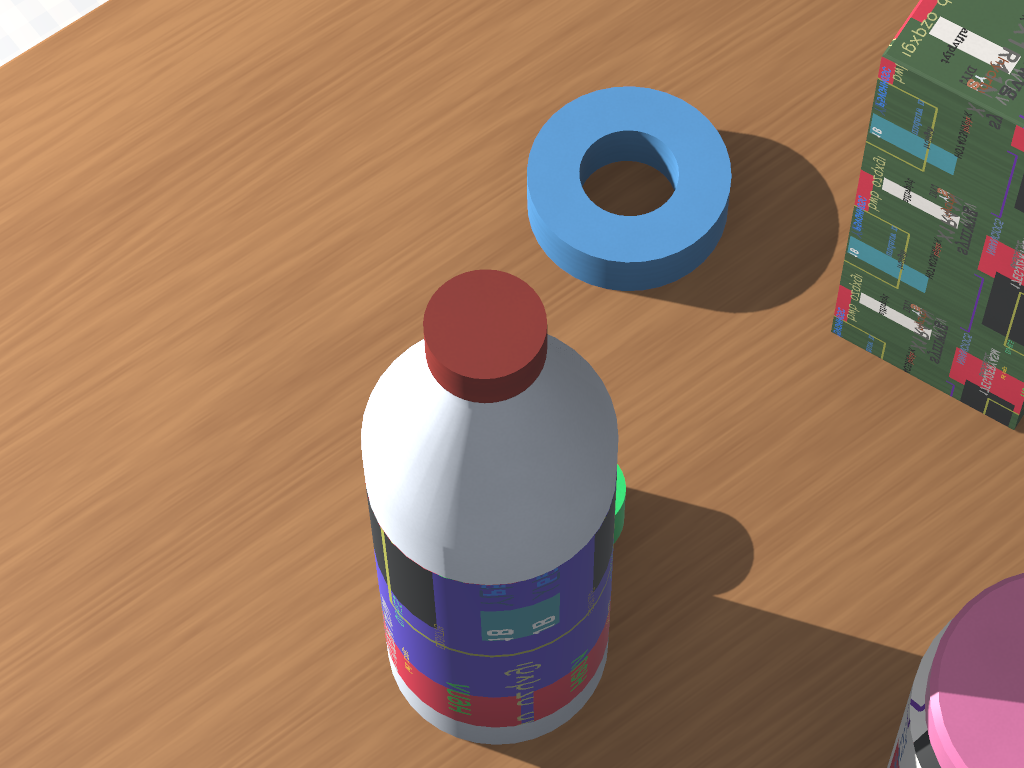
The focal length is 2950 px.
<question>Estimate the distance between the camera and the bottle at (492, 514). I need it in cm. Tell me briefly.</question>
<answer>Looks like 74.5cm.</answer>
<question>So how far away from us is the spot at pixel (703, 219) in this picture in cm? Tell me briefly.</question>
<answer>It's 93.8cm away.</answer>
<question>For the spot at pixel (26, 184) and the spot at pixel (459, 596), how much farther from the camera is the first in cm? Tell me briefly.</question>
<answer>About 18.9cm.</answer>
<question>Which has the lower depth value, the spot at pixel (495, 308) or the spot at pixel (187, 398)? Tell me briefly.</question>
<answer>The spot at pixel (495, 308) is closer.</answer>
